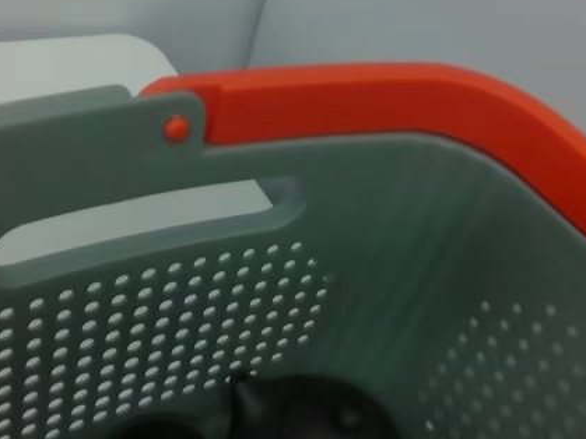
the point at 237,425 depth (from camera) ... 35.6 centimeters
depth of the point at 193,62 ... 67.4 centimeters
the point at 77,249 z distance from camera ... 28.0 centimeters
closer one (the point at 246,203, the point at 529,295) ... the point at 529,295
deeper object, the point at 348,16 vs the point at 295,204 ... the point at 348,16
